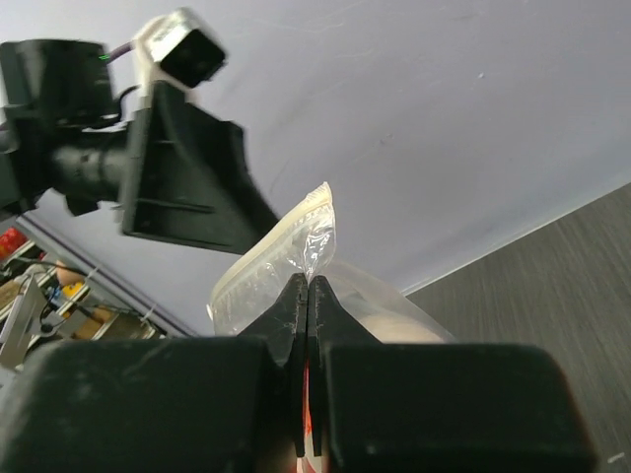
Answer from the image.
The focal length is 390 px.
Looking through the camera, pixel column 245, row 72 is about 47.3 cm away.
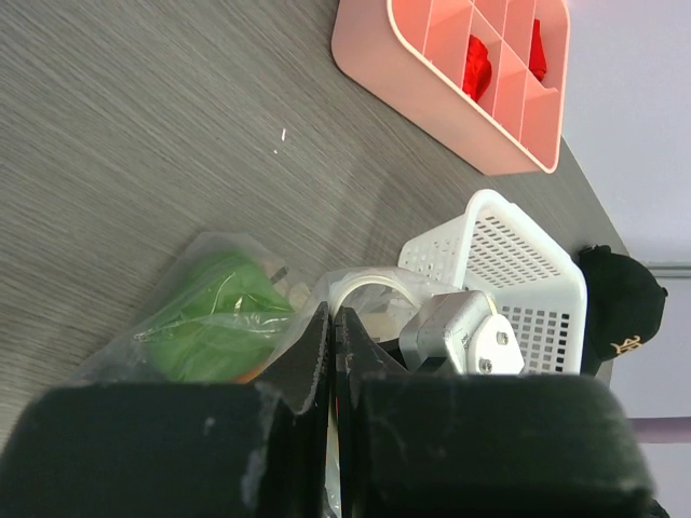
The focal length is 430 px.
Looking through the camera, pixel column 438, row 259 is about 36.0 cm away.
